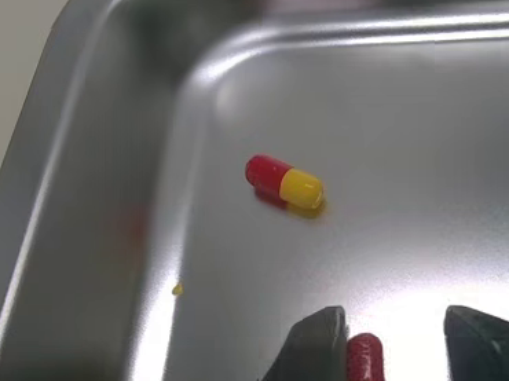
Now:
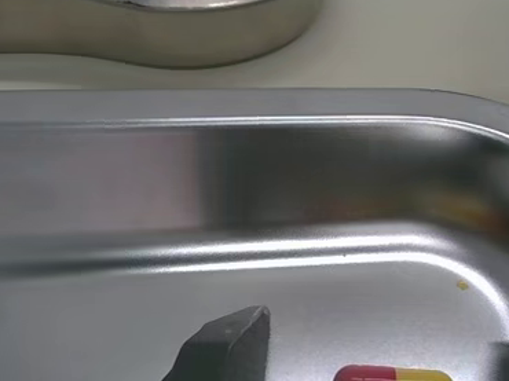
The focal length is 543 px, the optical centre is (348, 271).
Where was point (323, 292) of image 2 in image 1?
out of view
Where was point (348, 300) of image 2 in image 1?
out of view
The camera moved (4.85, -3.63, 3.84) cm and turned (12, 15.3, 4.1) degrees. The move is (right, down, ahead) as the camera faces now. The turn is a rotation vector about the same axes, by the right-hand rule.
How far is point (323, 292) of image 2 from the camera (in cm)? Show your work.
In image 1: out of view, so can't triangulate
Depth by eye ≈ 11.4 cm
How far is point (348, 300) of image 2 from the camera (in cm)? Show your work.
In image 1: out of view, so can't triangulate
Depth by eye ≈ 11.4 cm
